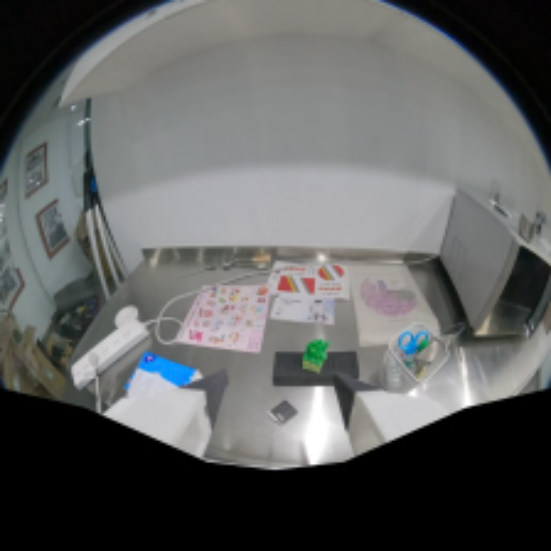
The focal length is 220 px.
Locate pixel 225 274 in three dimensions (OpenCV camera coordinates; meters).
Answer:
(-0.158, -0.009, 0.661)

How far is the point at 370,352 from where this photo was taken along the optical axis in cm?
40.0

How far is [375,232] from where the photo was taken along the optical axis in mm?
612

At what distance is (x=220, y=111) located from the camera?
17.58 inches

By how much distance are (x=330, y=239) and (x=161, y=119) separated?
682 mm

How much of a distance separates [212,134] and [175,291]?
482 millimetres

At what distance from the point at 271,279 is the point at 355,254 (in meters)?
0.282

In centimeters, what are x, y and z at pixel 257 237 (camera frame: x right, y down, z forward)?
(-6.0, -12.9, 68.9)

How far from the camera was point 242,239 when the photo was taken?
0.702 metres

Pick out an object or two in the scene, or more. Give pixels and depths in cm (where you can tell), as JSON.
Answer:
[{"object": "white power strip", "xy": [109, 348], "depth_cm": 40.0}, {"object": "boxy grey microwave", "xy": [483, 264]}, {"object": "wide steel-grey table", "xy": [436, 296], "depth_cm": 49.6}]

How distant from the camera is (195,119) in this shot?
0.461 metres

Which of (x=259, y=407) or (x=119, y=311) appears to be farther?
(x=119, y=311)

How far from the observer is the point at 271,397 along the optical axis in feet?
1.142

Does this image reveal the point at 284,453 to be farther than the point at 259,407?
No

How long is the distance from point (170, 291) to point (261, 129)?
54.4 centimetres

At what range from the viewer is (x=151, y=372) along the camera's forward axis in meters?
0.330

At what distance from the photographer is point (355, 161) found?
0.493m

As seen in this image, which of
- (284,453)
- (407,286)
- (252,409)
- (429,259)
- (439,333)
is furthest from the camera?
(429,259)
